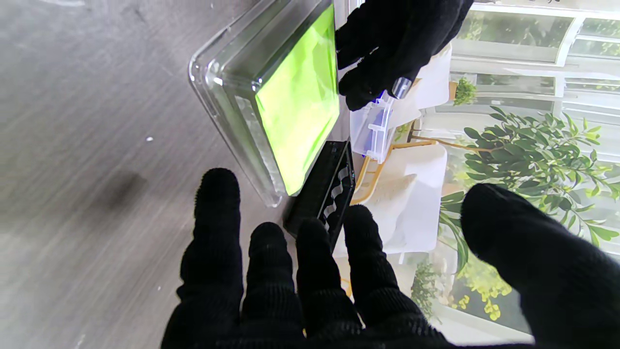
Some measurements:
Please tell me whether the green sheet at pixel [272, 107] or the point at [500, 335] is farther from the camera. The point at [500, 335] is further away.
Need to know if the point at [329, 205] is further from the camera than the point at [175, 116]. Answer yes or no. Yes.
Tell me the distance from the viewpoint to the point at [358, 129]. About 46.3 cm from the camera.
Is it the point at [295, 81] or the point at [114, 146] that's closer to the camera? That would be the point at [114, 146].
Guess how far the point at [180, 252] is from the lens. Approximately 16.7 cm.
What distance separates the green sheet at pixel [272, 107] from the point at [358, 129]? 31.2 cm
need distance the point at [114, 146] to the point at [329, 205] Best guess: 27.5 cm.
